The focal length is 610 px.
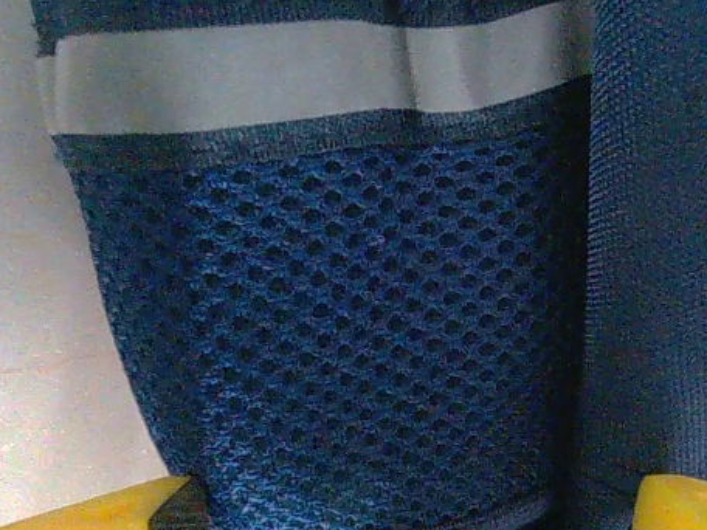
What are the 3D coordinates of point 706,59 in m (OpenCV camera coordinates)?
(0.045, -0.026, 0.073)

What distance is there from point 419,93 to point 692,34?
0.035 meters

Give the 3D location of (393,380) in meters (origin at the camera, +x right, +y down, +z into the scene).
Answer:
(0.006, 0.017, 0.092)

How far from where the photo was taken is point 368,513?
9.7 centimetres

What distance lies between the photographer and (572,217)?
9.1cm

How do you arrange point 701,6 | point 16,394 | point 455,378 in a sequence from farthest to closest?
point 16,394 → point 455,378 → point 701,6

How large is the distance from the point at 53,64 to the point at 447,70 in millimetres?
53

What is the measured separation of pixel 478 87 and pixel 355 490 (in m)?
0.064

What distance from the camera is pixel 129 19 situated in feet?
0.257

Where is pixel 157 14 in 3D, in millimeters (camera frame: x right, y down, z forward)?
(-24, -31, 78)

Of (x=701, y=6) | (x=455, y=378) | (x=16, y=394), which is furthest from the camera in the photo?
(x=16, y=394)

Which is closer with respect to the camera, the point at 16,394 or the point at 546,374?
the point at 546,374

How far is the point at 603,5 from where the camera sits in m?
0.076

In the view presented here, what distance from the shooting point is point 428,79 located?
0.273ft

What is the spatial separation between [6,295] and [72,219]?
0.75 inches

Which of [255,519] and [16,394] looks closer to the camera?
[255,519]

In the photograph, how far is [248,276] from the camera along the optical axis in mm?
86

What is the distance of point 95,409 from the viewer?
14.3 centimetres

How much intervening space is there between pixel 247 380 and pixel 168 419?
14 millimetres

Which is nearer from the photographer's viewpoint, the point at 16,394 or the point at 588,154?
the point at 588,154

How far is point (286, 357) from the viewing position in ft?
0.291

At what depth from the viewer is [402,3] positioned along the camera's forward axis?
0.267ft

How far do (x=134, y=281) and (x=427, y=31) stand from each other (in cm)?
5.3
